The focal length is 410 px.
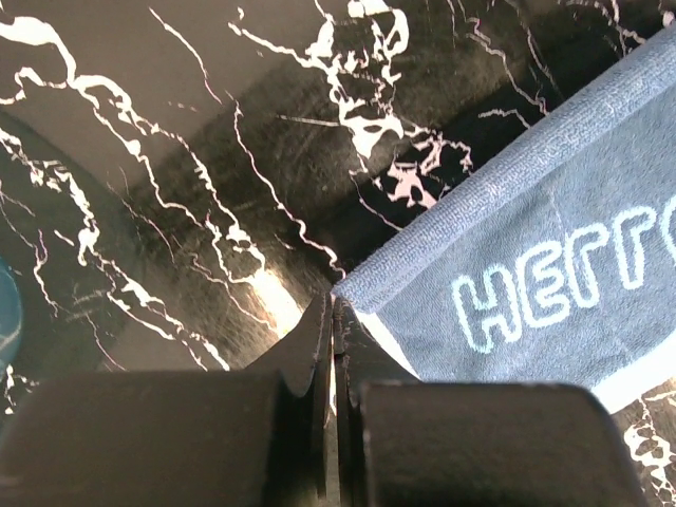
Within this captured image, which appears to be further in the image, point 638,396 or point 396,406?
point 638,396

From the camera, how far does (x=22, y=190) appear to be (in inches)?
8.48

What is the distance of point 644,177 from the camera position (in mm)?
228

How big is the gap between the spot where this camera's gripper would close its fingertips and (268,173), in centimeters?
10.4

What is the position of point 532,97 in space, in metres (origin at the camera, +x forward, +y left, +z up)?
(0.224, -0.106, 0.087)

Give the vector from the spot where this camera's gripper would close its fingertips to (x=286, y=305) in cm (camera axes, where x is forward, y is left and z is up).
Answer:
(9.0, 2.9, -0.9)

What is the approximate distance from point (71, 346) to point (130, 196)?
3.77 inches

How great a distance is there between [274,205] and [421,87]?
4.00 inches

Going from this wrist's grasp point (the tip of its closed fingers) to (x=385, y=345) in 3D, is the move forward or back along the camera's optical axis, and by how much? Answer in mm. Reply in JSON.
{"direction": "forward", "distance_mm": 95}

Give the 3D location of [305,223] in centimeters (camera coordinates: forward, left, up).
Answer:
(23.0, 1.9, 1.9)

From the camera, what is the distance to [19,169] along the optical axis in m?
0.213

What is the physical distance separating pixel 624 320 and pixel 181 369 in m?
0.270

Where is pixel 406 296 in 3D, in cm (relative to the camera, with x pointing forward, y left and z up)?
(23.6, -3.8, -2.2)

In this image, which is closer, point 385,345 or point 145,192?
point 145,192

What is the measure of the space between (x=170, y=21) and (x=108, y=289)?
14.6 cm

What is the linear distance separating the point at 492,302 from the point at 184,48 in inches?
8.49

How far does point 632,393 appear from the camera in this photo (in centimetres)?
26.5

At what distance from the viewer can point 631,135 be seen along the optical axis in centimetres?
22.2

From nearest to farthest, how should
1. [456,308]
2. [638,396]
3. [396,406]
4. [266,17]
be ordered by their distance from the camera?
[396,406] < [266,17] < [456,308] < [638,396]

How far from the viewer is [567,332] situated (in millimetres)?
248

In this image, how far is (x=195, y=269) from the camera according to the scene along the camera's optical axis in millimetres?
231

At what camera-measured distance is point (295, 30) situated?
0.208 meters

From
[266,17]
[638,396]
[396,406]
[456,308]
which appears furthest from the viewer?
[638,396]

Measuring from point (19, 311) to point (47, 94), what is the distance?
11.2cm

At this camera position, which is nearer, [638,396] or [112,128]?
[112,128]

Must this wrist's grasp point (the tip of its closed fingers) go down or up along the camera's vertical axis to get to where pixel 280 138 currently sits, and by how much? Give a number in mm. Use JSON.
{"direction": "up", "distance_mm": 82}

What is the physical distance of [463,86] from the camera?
220 mm
